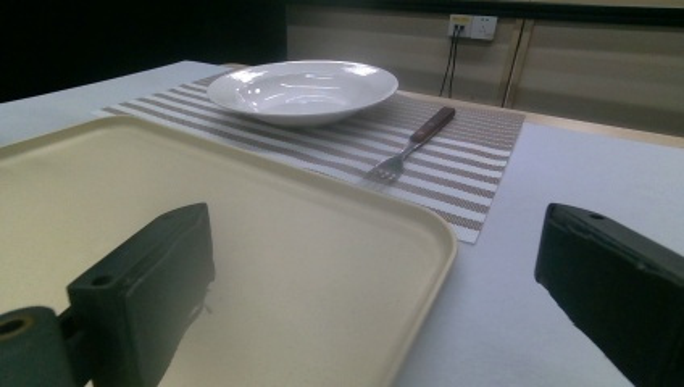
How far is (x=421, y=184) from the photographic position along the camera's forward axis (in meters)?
0.276

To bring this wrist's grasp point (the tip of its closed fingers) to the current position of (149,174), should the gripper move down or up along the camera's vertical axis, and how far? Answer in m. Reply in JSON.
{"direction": "up", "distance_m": 0.021}

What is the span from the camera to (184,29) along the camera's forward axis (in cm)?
94.9

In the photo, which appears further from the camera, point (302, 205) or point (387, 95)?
point (387, 95)

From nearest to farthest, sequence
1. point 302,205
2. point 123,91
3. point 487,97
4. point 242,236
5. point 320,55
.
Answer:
point 242,236, point 302,205, point 123,91, point 487,97, point 320,55

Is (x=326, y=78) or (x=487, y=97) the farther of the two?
(x=487, y=97)

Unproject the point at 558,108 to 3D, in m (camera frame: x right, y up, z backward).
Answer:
(0.842, 0.326, -1.348)

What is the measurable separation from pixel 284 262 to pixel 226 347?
2.22 inches

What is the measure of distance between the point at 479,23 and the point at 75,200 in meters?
1.443

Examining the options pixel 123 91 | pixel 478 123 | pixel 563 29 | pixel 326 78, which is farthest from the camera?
pixel 563 29

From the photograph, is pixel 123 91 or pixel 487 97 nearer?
pixel 123 91

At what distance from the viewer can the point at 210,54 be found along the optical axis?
1.048 m

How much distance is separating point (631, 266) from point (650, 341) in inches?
0.51

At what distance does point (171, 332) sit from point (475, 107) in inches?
17.72

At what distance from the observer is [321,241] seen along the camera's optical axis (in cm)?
21.3

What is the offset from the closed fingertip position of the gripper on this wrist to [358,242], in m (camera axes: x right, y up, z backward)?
(0.002, -0.023, -0.099)

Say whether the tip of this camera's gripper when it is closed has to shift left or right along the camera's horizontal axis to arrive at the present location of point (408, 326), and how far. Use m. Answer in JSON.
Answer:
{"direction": "right", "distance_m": 0.022}

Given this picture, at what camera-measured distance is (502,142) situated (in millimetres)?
344

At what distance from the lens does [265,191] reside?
0.857 feet

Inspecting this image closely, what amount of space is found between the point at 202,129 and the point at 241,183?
0.444ft

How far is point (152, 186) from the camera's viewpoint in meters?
0.269

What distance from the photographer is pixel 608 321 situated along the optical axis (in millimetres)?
70

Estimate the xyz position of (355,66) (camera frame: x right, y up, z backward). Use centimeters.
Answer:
(1.9, 16.5, -45.7)

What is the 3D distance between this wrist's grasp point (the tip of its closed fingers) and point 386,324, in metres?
0.074

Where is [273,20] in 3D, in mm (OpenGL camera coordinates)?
(-252, 642, -1297)

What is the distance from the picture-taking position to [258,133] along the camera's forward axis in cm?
36.2
